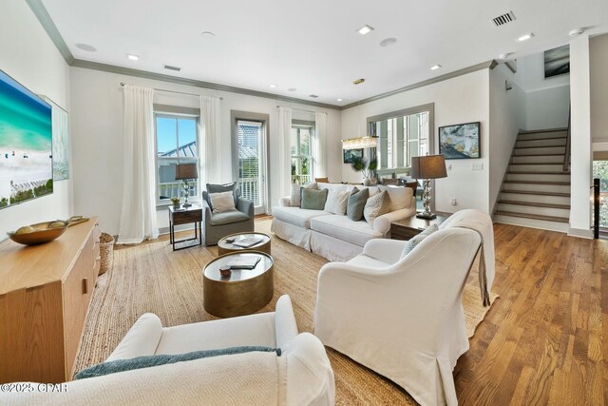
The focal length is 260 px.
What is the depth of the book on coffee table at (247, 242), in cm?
299.0
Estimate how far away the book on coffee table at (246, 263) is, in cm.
236.6
